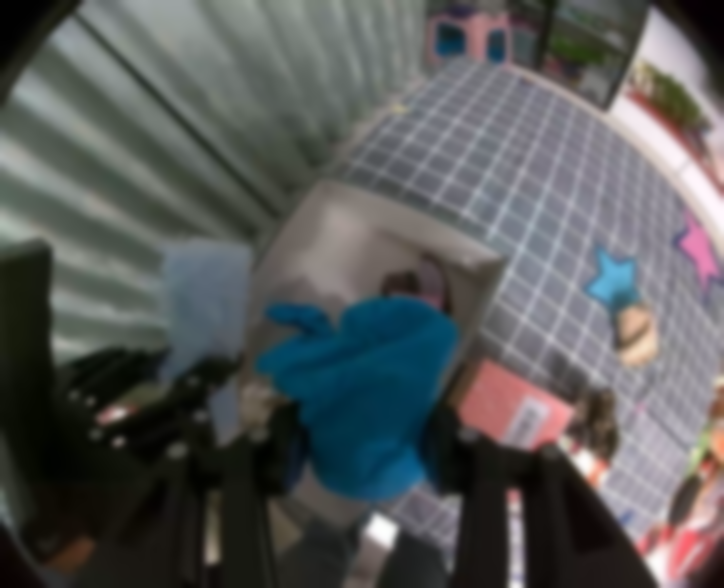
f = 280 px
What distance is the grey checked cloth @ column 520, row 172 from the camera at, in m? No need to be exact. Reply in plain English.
0.32 meters or so.
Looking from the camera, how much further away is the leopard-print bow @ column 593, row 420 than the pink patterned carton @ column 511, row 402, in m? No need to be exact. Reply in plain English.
Around 0.05 meters deeper.
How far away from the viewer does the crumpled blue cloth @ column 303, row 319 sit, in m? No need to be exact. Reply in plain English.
Maybe 0.28 meters.
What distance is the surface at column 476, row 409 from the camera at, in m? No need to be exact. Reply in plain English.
It's roughly 0.15 meters from the lens.
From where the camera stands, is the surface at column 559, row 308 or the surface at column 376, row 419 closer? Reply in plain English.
the surface at column 376, row 419
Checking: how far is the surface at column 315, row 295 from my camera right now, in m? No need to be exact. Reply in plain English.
0.34 meters or so.
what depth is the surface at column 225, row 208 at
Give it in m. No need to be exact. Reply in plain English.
The camera is 0.80 meters from the surface at column 225, row 208.
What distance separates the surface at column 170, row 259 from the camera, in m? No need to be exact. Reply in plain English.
Around 0.13 meters.
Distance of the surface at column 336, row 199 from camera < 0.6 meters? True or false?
True
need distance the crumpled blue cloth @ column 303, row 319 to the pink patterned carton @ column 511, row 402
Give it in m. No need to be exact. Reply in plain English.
Straight line: 0.21 meters.
